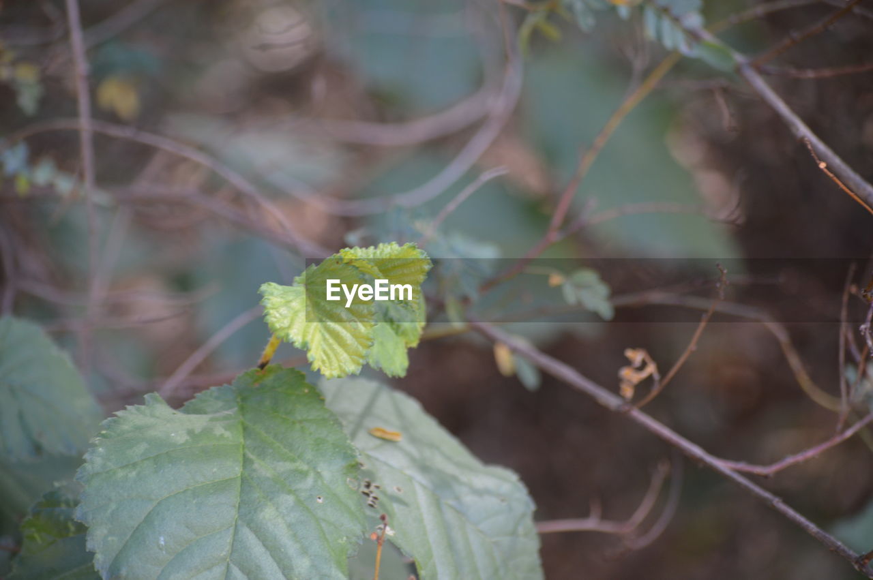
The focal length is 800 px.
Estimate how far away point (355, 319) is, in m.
0.18
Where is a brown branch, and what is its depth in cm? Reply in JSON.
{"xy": [584, 169], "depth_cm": 27.0}
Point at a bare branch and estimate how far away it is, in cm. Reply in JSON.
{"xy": [691, 342], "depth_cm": 21.9}
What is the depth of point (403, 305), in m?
0.19
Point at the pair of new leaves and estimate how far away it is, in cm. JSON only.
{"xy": [354, 322], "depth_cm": 18.2}
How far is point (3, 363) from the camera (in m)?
0.23
